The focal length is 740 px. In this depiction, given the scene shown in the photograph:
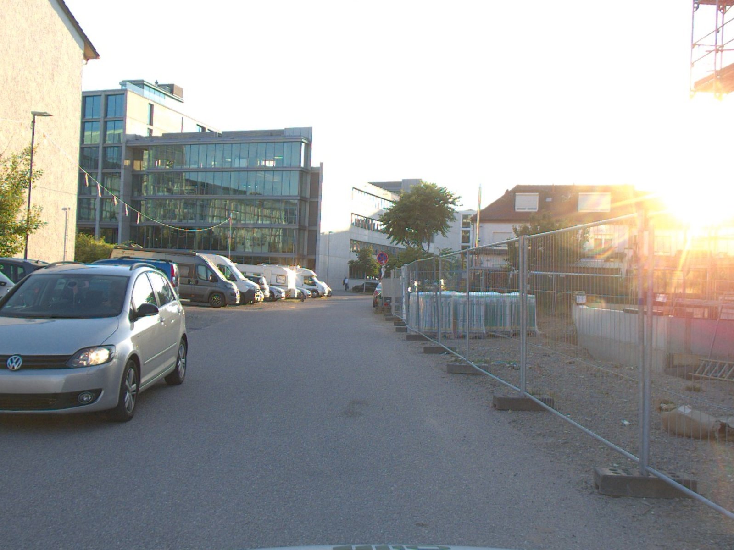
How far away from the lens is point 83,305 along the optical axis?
31.1 ft

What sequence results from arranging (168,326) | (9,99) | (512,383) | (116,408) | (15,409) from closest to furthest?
(15,409) → (116,408) → (168,326) → (512,383) → (9,99)

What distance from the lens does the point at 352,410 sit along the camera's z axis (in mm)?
8484

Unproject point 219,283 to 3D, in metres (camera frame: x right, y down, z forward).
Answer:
(-7.23, 0.37, 36.28)

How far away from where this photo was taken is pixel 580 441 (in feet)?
23.5

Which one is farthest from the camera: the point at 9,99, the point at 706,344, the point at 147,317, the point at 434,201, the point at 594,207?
the point at 594,207

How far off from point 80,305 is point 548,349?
1095 centimetres

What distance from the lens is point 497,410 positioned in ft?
28.6

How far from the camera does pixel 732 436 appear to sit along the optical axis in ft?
23.9

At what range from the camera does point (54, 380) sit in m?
7.10

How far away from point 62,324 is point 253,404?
237 cm

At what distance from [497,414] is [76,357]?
4563 mm

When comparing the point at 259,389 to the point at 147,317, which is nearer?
the point at 147,317

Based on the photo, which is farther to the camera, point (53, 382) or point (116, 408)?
point (116, 408)

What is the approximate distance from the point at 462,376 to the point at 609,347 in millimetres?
9593

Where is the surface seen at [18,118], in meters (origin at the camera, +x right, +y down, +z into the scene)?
(-12.38, -5.30, 26.07)

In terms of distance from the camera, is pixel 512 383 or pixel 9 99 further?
pixel 9 99

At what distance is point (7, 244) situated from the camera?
2304 centimetres

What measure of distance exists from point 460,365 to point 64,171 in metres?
21.9

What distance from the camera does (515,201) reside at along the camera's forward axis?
56258mm

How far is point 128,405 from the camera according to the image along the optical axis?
7.69 meters

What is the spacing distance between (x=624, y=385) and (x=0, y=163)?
876 inches

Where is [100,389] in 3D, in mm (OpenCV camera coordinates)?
(-2653, 1094, 7340)
